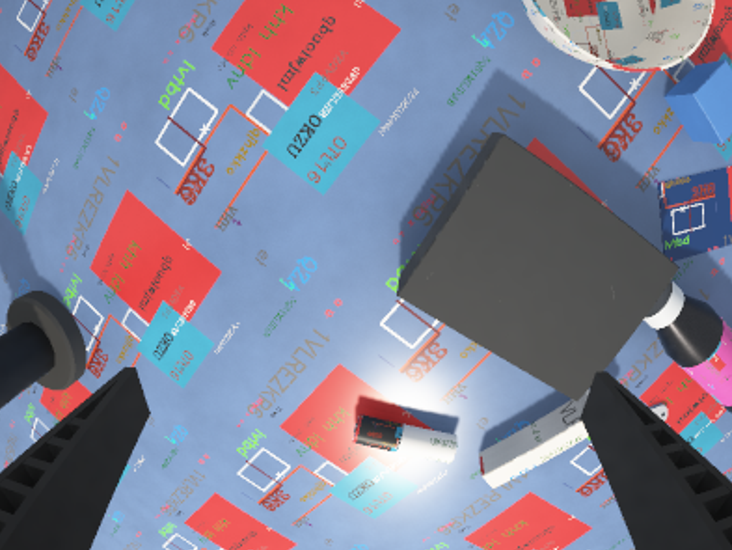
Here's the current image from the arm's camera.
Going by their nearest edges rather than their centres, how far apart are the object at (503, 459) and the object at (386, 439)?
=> Around 2.2 centimeters
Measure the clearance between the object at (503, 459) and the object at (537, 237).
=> Around 2.3 centimeters
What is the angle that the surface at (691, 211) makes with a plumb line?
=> Around 90 degrees
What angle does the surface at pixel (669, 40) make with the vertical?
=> Around 14 degrees
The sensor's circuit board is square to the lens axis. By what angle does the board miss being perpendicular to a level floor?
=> Around 71 degrees
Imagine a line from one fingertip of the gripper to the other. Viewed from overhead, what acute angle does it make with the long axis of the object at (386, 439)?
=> Around 12 degrees
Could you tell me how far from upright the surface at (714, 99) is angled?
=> Around 90 degrees
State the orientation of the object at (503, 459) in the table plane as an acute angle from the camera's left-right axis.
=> Around 37 degrees
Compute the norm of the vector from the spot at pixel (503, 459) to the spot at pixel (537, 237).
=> Around 16.1 centimeters
